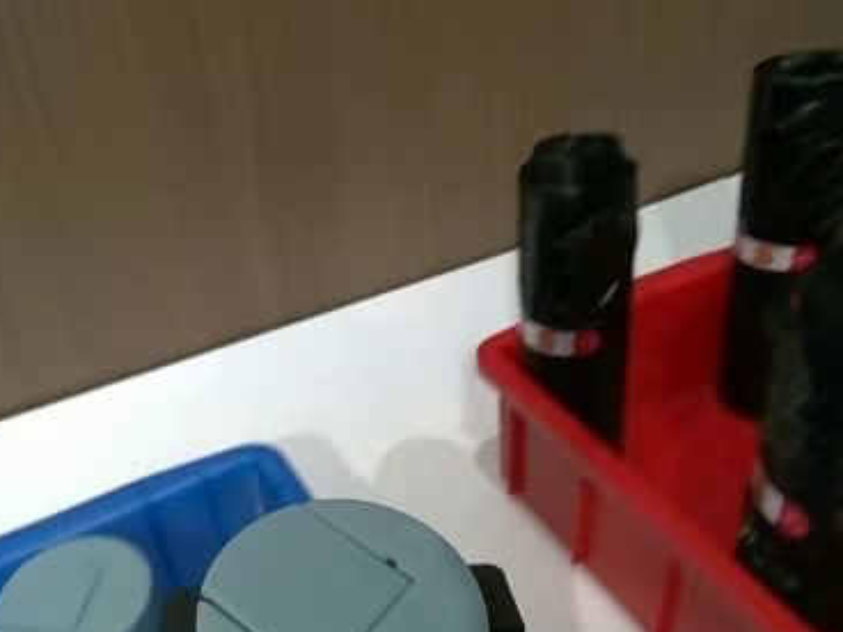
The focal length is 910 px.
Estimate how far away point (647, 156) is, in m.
0.59
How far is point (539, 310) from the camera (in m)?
0.34
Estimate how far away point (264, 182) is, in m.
0.50
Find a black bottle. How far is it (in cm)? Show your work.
Position in the image: (578, 179)
Endpoints: (521, 289), (631, 289)
Span in pixels = 631 - 521 = 110 px
Physical span ≈ 4.0 cm
Depth = focal length · physical span / span in pixels = 910 · 4.0 / 110 = 33.1 cm
